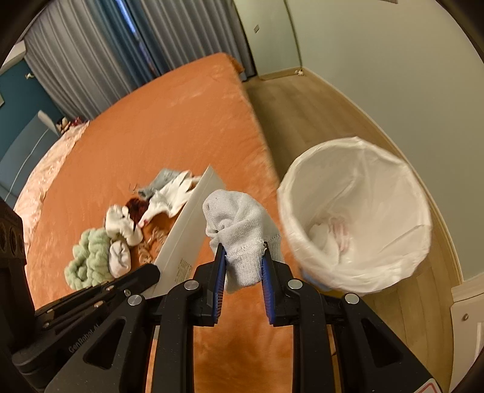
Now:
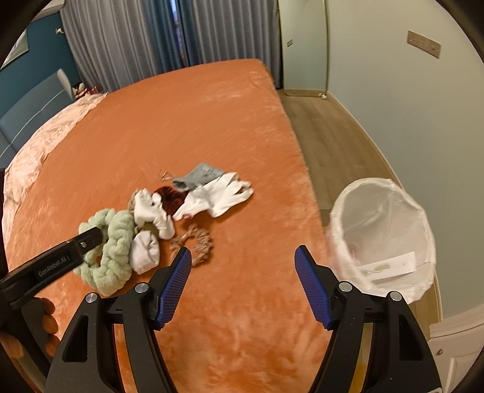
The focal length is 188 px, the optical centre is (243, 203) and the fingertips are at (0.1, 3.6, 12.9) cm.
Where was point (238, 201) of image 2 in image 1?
[189, 197]
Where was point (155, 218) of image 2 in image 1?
[120, 229]
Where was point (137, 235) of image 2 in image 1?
[111, 246]
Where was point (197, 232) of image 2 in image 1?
[157, 234]
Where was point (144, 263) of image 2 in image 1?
[117, 270]
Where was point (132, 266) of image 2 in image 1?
[111, 274]
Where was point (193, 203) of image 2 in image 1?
[154, 208]
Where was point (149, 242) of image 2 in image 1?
[120, 250]
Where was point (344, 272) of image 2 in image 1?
[297, 254]
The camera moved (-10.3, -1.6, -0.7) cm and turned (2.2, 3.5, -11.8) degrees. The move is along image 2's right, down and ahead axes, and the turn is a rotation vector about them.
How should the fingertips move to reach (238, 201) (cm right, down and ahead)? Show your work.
Match in image 1: (189, 197)
Lens distortion: small
Corrected for the turn = (189, 197) rotated by (-2.2, -3.5, 11.8) degrees = (178, 192)
Parallax in x = 178 − 238 = -60 px
Pixels from centre = 178 − 243 = -65 px
Depth = (focal length × move right − pixels from centre × move ahead) ÷ parallax = (188 × (-10.3) − (-65) × (-0.7)) ÷ (-60) = (-1936.4 − 45.5) ÷ (-60) = -1981.9 ÷ (-60) = 33.0 cm
Right of the camera = (x − centre x) × depth ÷ focal length = (238 − 243) × 33.0 ÷ 188 = -0.9 cm
Down from the camera = (y − centre y) × depth ÷ focal length = (201 − 203) × 33.0 ÷ 188 = -0.4 cm
Offset = (right, down, depth) − fingertips = (-0.9, -0.4, 33.0) − (0.1, 3.6, 12.9) = (-1.0, -4.0, 20.1) cm
Between the fingers? no
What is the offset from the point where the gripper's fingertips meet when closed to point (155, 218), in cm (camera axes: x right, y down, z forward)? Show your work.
Match in image 1: (120, 229)
Lens distortion: too large to triangulate
Depth ≈ 27.3 cm
Right of the camera ≈ -13.7 cm
Down from the camera ≈ 2.4 cm
Offset = (right, down, depth) − fingertips = (-13.7, 2.4, 27.3) − (0.1, 3.6, 12.9) = (-13.8, -1.2, 14.4) cm
Between the fingers? no
